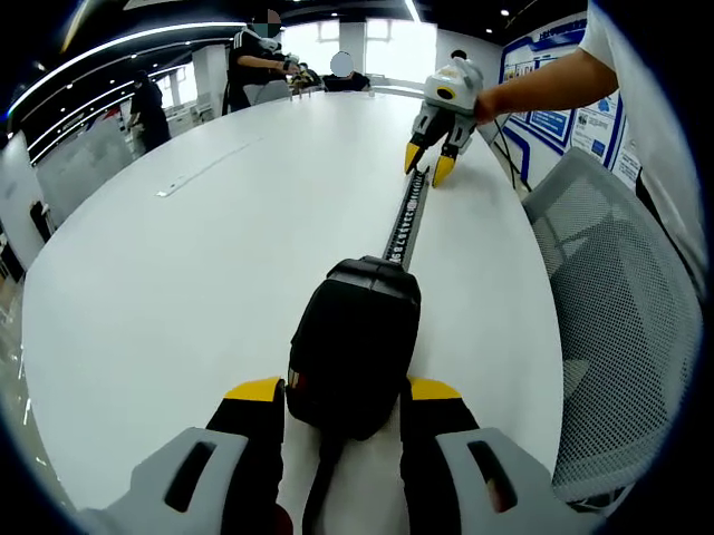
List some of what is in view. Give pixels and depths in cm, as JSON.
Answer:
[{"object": "case", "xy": [354, 343], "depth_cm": 6.9}]

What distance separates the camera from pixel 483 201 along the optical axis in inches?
11.90

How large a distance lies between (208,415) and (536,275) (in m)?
0.324

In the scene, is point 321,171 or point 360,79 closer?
point 321,171

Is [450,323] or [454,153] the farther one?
[454,153]

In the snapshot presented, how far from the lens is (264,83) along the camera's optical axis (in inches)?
40.09

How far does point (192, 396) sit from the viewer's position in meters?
0.117

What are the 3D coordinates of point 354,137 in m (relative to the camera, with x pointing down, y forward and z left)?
(-0.300, 0.469, -0.003)

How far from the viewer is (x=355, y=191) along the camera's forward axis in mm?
292

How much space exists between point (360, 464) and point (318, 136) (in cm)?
56.4

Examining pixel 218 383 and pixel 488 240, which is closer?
pixel 218 383

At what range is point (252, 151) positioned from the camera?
414mm

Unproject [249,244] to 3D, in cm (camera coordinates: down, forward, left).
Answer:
(-2.6, 21.7, 10.3)

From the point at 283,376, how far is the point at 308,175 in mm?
279

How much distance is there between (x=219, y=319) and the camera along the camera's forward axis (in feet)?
0.525

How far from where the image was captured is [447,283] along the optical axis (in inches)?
7.60

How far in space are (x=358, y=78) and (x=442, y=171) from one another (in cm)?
203.8

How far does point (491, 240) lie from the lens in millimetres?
239
